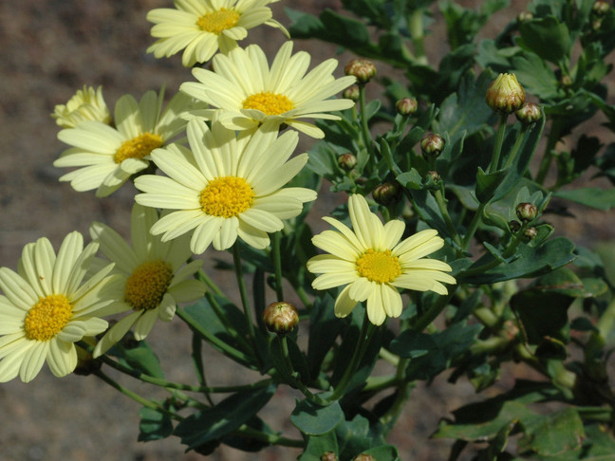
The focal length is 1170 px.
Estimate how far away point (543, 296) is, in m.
0.423
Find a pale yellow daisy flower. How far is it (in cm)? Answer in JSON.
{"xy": [225, 186], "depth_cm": 36.4}
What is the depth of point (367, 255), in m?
0.352
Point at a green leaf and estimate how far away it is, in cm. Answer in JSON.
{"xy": [222, 416], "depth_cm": 39.7}
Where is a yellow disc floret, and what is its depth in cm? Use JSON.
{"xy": [226, 196], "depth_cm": 36.2}
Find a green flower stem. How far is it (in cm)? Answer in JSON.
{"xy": [179, 385], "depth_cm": 38.7}
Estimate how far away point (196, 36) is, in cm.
40.3
